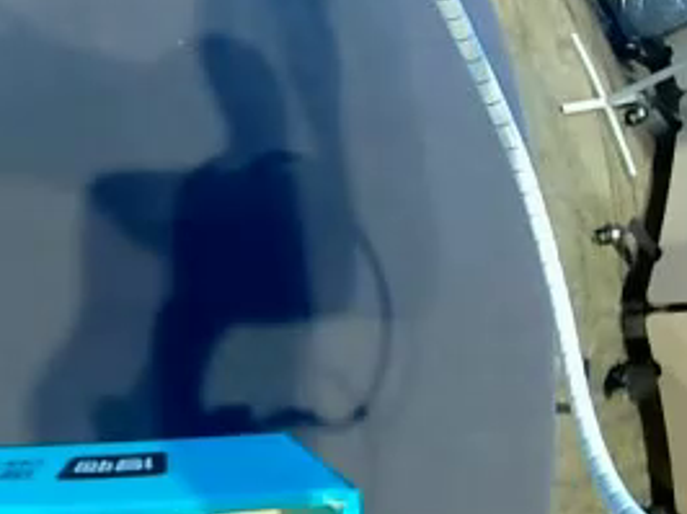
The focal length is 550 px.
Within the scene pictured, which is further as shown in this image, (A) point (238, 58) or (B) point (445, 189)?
(B) point (445, 189)

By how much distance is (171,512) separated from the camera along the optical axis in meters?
0.196

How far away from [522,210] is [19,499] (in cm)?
41.2

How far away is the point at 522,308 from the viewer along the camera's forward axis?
0.428 meters

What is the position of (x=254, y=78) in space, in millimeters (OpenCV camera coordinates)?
(-59, -132, 386)

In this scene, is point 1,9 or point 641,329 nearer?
point 1,9

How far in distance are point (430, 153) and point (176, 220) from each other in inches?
7.86

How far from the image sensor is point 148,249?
34.3 centimetres

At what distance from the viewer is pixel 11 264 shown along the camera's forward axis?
31.2 cm

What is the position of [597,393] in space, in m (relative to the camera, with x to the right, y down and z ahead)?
(0.763, 0.350, 1.444)

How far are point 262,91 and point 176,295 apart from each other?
0.530 feet

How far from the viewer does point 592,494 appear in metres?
1.404

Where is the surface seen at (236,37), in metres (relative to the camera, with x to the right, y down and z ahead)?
(-0.071, -0.169, 0.388)

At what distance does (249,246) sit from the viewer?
36.4 cm

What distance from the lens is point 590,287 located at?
4.837 ft

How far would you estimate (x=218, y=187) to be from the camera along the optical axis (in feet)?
1.195

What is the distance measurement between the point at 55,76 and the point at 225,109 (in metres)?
0.127

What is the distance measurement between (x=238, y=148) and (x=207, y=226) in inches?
2.38

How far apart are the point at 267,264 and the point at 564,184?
4.403 ft

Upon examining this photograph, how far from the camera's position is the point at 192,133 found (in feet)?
1.197

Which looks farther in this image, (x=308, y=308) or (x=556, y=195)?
(x=556, y=195)
